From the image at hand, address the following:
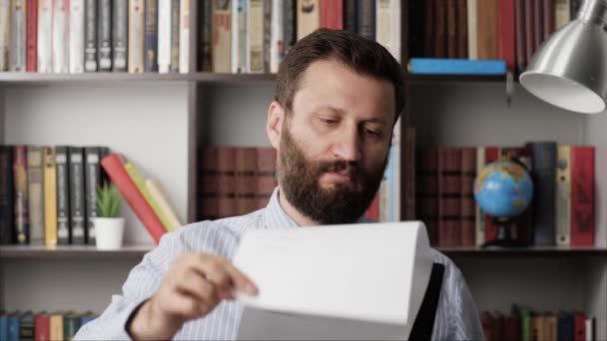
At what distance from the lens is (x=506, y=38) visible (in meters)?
2.36

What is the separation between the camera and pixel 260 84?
238 centimetres

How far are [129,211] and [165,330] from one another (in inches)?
70.3

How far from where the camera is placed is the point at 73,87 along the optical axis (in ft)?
8.42

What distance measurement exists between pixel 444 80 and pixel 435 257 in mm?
1152

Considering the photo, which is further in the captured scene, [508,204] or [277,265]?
[508,204]

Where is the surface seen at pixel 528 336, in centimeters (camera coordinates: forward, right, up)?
(242, 70, -52)

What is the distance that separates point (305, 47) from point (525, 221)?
1.39 meters

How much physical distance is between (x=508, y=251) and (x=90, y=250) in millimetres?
1231

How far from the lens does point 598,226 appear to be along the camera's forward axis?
7.93ft

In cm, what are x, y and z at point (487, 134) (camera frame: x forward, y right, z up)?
(260, 62, 12)

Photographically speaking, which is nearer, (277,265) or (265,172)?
(277,265)

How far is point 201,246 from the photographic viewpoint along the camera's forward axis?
123 cm

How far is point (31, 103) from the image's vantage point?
2.56 m

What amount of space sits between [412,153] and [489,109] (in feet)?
1.34

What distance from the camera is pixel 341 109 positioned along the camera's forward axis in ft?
3.68

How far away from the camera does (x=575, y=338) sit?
7.95ft

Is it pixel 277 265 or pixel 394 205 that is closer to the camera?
pixel 277 265

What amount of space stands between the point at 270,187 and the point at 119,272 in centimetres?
61

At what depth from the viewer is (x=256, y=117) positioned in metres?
2.56

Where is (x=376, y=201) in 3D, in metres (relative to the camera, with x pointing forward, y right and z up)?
(2.33, 0.22, -0.09)
